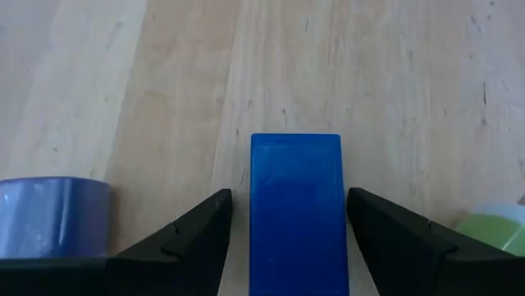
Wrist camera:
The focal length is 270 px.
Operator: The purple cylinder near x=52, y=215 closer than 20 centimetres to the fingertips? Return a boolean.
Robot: True
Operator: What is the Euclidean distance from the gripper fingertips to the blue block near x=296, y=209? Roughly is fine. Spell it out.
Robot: Two centimetres
